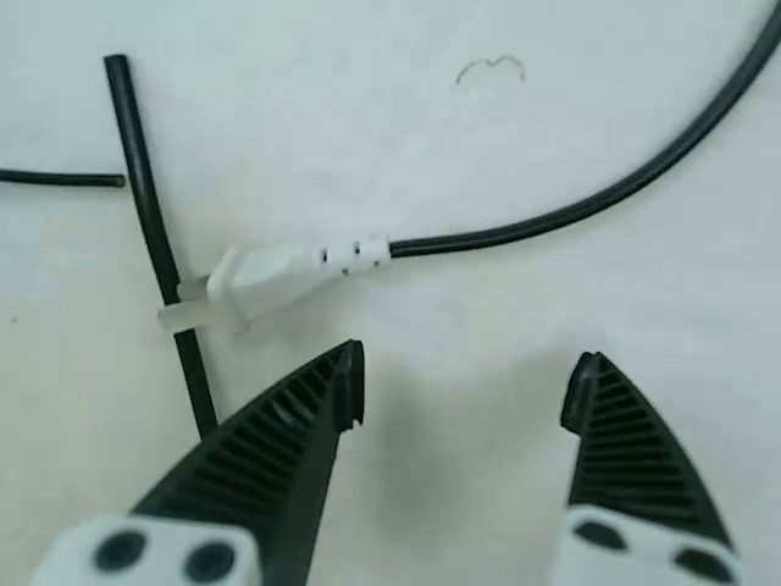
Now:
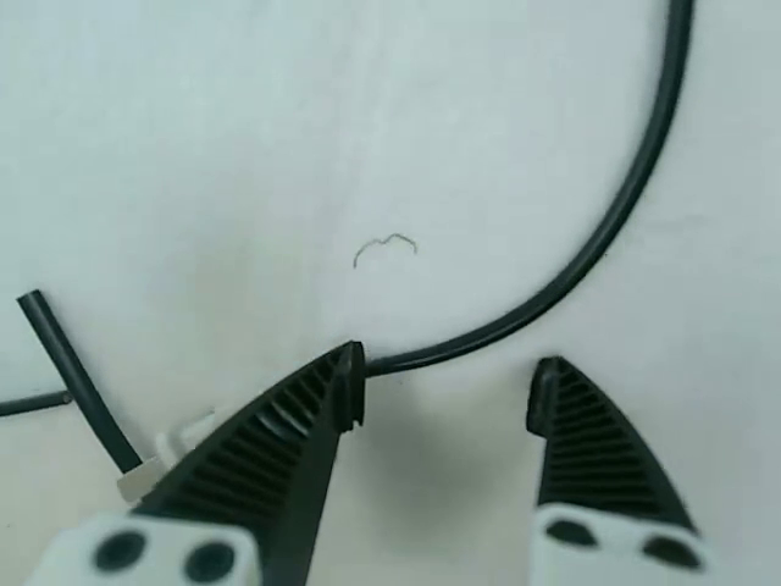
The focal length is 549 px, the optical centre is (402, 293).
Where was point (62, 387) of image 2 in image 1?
[121, 169]
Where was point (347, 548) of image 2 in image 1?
hidden
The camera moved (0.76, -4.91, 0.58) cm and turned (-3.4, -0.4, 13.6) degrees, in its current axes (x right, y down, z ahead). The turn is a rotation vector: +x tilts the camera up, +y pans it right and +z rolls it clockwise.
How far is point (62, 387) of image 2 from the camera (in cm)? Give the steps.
Same point in image 1: (121, 169)
Lens distortion: small
With the camera's turn undone = (121, 169) rotated by (3.4, 0.4, -13.6) degrees = (97, 205)
Disparity in y = 205 - 387 = -182 px
Pixels from centre = 205 - 293 = -88 px
Depth = (focal length · move down - pixels from centre · move ahead) / disparity = (549 · (-4.91) - (-88) · 0.58) / (-182) = (-2695.59 - (-51.04)) / (-182) = -2644.55 / (-182) = 14.5 cm
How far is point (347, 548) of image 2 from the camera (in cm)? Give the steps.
Same point in image 1: hidden, so can't triangulate
Estimated depth ≈ 15.5 cm
